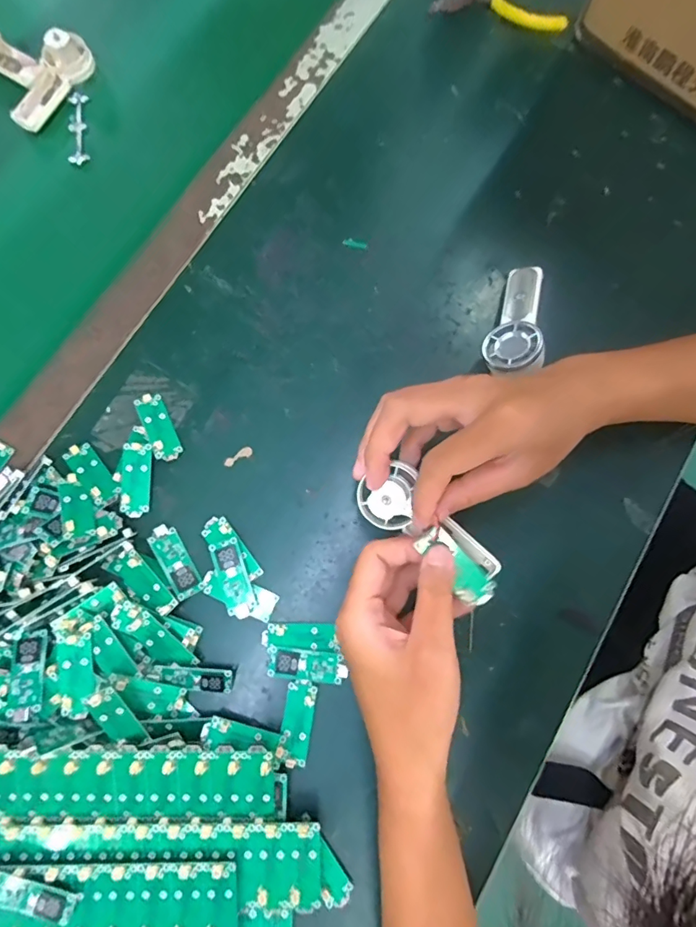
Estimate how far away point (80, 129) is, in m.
0.43
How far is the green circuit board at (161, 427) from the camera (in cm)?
35.5
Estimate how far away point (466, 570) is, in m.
0.27
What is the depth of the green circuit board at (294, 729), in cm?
31.3
